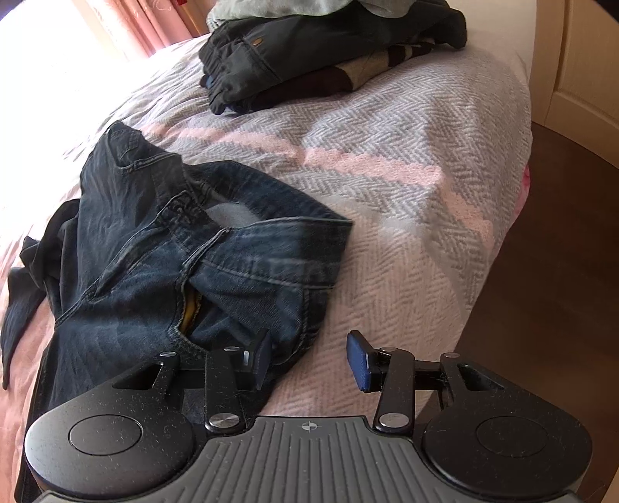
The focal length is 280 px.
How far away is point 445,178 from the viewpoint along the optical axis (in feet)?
0.682

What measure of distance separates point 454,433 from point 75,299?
1.354 feet

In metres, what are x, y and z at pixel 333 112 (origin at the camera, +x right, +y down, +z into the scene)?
(0.032, -0.189, 0.313)

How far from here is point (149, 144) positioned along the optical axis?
30.5cm

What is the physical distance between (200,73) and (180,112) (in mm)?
229

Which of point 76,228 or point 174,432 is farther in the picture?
point 76,228

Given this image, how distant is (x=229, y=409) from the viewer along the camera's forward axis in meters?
0.062

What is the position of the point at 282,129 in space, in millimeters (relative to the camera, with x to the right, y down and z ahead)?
(-30, -174, 333)

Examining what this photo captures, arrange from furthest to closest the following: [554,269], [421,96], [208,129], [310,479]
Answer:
[554,269], [208,129], [421,96], [310,479]

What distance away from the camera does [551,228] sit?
76.7 centimetres

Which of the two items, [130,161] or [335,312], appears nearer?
[335,312]

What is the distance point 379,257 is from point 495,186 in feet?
0.462

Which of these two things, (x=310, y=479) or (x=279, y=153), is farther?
(x=279, y=153)

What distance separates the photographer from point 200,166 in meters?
0.307

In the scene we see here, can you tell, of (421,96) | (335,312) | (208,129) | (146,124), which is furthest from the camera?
(146,124)

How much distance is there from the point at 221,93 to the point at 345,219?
32.3 cm

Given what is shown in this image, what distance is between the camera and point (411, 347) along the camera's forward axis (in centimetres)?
17.0

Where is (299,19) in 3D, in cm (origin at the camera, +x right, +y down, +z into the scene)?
(-1.0, -34.6, 29.2)

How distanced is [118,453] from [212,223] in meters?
0.225

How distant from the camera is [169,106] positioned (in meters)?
0.525

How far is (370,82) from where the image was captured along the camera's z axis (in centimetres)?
32.4

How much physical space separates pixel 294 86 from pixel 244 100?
0.077 m

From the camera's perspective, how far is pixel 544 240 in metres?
0.768
